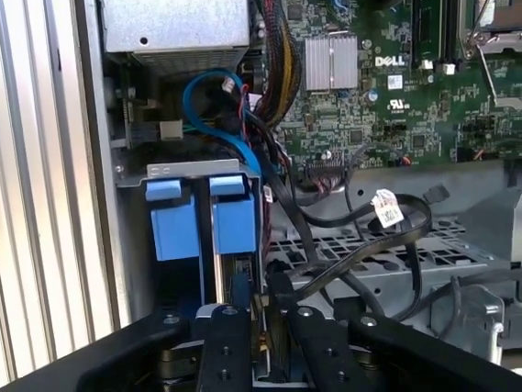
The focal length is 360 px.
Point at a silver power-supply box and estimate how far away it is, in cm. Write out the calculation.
Pixel: (176, 5)
Edge pixels: (102, 14), (248, 14)
Apparent span = 248 - 102 = 146 px
Real span ≈ 6.2 cm
Distance = focal length × real span / apparent span = 360 × 6.2 / 146 = 15.3 cm
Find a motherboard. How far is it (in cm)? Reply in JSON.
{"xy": [392, 75], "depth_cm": 30.9}
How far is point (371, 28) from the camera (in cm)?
30.2
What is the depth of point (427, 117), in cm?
31.9
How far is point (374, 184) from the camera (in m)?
0.337
